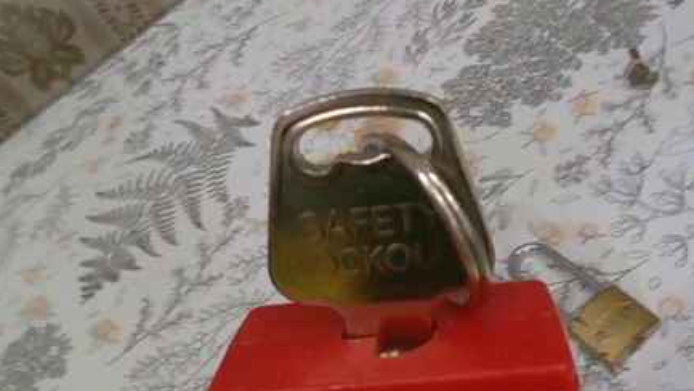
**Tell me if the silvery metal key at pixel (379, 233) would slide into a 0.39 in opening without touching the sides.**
no

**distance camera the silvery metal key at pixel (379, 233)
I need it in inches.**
2.9

